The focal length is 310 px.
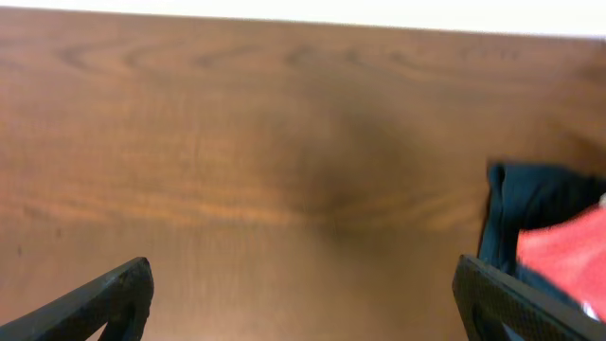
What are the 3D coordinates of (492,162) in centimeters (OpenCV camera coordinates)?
(25.9, -0.9, 40.9)

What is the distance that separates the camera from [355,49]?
48.9 centimetres

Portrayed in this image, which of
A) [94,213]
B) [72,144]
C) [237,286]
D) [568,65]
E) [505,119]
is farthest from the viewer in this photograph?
[568,65]

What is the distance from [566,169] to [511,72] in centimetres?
18.5

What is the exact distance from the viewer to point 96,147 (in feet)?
1.264

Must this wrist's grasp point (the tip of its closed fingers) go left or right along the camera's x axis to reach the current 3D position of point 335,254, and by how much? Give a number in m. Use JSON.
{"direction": "right", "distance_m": 0.040}

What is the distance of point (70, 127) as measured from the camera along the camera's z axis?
0.396 metres

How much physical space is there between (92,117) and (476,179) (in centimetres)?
51.2

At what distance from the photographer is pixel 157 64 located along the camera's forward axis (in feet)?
1.483

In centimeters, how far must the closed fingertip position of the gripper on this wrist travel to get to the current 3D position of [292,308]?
24.5

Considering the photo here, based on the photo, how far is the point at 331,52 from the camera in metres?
0.484

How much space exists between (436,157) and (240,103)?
27.5 centimetres

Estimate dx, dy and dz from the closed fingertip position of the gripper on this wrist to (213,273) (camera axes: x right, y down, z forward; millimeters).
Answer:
(-92, 76, 231)

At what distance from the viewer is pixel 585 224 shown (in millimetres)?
269

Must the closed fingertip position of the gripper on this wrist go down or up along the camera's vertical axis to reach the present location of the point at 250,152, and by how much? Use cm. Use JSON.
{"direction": "up", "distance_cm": 5.7}

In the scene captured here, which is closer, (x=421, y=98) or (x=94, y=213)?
(x=94, y=213)

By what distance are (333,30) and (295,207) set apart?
12.43 inches

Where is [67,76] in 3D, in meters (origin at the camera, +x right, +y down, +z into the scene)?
(-0.331, -0.132, 0.433)

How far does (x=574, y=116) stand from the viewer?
1.488 ft

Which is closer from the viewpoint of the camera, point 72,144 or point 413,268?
point 413,268

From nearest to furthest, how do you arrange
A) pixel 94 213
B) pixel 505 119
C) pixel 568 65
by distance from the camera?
pixel 94 213, pixel 505 119, pixel 568 65

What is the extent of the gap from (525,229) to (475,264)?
13.03 inches

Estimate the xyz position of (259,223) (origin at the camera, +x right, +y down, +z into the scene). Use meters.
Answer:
(-0.046, 0.062, 0.354)

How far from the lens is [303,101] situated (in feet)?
1.433

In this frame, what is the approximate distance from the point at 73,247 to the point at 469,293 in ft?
1.256

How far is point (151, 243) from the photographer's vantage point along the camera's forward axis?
0.335 metres
